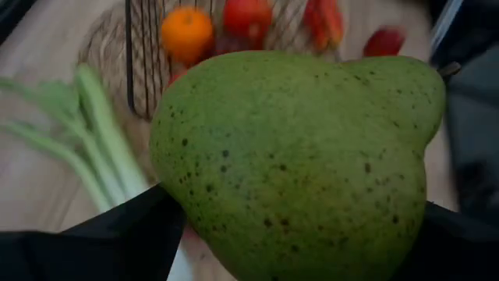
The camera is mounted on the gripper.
Prompt: For the hand to aim right at the speckled green pear, up or down according to its camera?
Response: That's a move up.

Prompt: Estimate the camera's range to the speckled green pear. In inches, please.
Response: Close to 2.4 inches.

